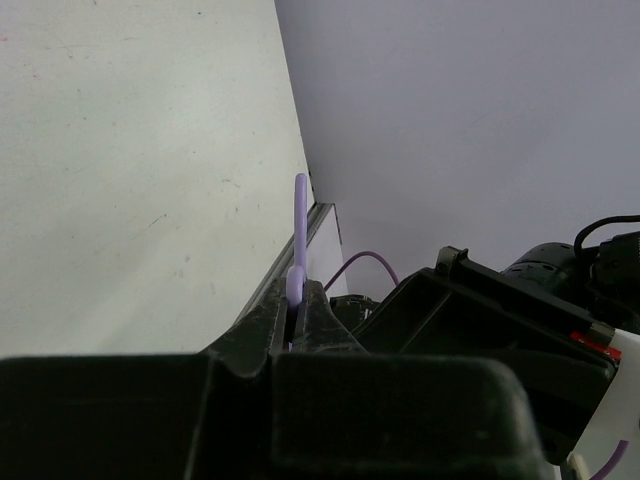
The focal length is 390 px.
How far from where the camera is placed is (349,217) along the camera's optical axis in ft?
2.50

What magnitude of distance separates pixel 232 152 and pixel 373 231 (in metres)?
0.40

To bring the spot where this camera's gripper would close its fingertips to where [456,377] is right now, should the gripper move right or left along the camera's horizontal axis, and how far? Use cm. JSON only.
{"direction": "right", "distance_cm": 1.7}

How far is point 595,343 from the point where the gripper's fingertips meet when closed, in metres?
0.14

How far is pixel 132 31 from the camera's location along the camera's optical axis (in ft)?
0.98

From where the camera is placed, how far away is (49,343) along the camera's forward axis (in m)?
0.24

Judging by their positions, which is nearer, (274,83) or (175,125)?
(175,125)

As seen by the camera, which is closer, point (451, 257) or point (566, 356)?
point (566, 356)

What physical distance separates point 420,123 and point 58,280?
0.55 m

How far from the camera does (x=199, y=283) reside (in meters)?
0.38

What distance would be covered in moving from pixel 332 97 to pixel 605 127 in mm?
401

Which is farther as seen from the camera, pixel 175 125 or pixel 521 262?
pixel 175 125

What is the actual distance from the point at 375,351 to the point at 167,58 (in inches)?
11.78

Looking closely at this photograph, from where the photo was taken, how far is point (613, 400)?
177 mm

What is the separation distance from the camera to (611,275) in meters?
0.23

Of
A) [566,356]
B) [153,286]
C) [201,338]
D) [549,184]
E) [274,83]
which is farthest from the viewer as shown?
[549,184]

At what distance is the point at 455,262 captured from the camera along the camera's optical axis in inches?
8.79

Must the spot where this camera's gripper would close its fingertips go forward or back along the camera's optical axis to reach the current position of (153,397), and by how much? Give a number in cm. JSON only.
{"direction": "back", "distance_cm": 11.8}

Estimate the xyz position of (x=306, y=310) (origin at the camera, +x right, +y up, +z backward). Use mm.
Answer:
(-2, -18, -107)

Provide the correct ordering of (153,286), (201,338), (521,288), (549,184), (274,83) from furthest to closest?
(549,184) > (274,83) > (201,338) > (153,286) > (521,288)

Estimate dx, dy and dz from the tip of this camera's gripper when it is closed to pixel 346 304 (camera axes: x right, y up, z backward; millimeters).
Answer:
(48, -59, -340)

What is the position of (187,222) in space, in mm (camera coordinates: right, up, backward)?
(-116, 20, -363)

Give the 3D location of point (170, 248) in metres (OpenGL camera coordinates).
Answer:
(-0.124, -0.004, -0.341)

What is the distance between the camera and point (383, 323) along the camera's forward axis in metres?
0.20

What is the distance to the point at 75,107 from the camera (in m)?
0.26

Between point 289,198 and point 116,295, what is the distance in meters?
0.33

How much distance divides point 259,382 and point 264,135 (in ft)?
1.58
